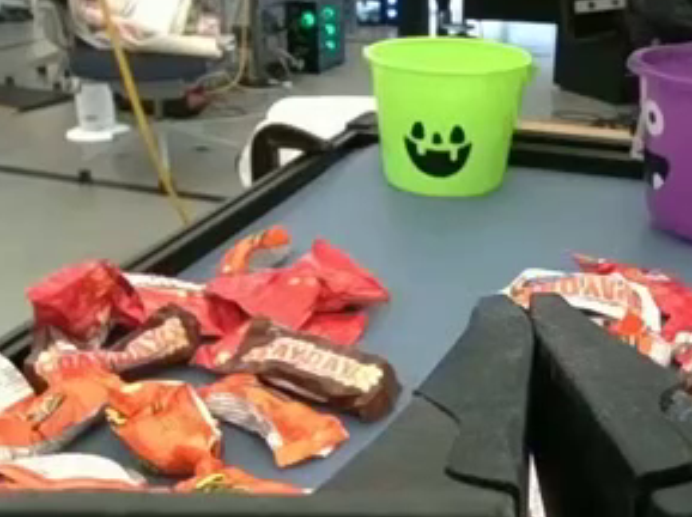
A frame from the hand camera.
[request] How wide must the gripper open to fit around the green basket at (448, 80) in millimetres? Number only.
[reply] 118
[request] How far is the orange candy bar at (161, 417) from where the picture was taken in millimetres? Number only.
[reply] 340
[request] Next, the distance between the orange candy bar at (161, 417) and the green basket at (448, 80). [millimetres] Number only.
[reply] 362
